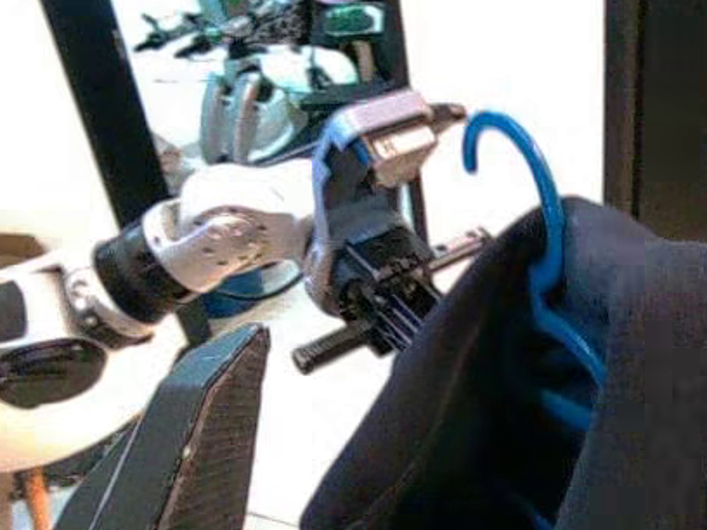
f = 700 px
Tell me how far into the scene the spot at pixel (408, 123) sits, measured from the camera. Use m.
~0.315 metres

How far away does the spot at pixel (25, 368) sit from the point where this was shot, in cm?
~39.4 centimetres

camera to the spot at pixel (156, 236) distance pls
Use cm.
~39.4 centimetres

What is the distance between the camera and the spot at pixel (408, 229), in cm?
~32.4 centimetres

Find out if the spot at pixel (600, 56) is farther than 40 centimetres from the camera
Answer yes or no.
Yes

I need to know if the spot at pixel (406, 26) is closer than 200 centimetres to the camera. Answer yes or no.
Yes

